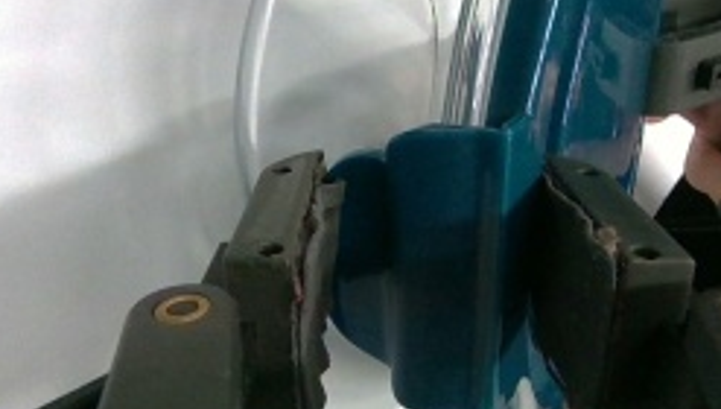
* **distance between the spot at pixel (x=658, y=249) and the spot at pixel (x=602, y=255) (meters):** 0.006
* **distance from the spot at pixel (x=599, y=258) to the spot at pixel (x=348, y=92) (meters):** 0.160
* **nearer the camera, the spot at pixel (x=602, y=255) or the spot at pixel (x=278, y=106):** spot at pixel (x=602, y=255)
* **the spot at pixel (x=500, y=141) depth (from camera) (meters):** 0.088
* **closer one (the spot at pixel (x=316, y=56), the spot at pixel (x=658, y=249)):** spot at pixel (x=658, y=249)
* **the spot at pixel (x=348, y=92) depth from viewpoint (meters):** 0.225
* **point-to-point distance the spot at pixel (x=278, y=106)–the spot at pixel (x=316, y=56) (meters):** 0.029
